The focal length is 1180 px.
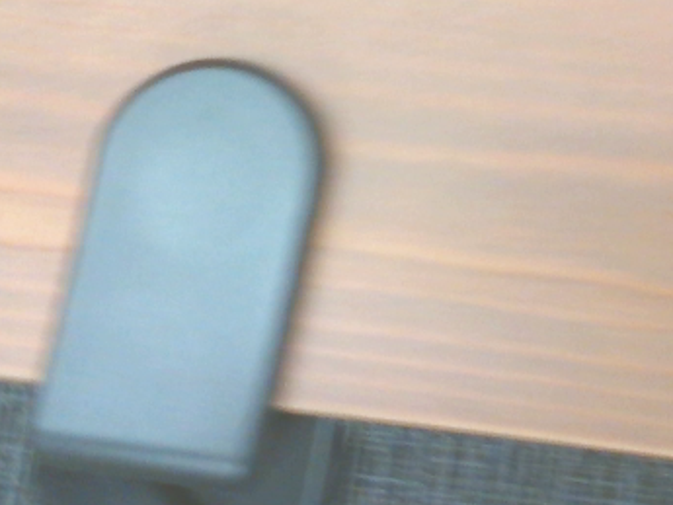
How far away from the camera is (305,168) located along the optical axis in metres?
0.196

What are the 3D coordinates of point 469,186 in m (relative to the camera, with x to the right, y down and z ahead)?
(0.023, -0.011, 0.201)

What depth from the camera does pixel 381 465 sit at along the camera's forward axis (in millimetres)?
957

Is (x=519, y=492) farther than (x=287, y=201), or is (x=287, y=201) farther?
(x=519, y=492)

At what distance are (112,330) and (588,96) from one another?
90 millimetres

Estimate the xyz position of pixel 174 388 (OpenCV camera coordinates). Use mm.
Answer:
(-27, 23, 203)

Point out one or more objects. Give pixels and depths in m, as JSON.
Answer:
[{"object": "grey hook clamp", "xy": [186, 273], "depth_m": 0.199}]

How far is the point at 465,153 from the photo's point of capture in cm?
20.1

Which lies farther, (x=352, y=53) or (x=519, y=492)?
(x=519, y=492)

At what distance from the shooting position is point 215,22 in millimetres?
205

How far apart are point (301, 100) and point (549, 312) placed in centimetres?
5.6

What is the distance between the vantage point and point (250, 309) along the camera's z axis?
19.9cm

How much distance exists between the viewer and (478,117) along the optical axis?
0.658ft

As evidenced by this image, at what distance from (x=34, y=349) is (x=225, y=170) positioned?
0.159ft

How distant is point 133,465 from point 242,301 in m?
0.034

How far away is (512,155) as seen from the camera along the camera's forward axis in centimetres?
20.1

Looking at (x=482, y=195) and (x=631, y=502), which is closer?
(x=482, y=195)

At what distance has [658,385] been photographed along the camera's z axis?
201 millimetres
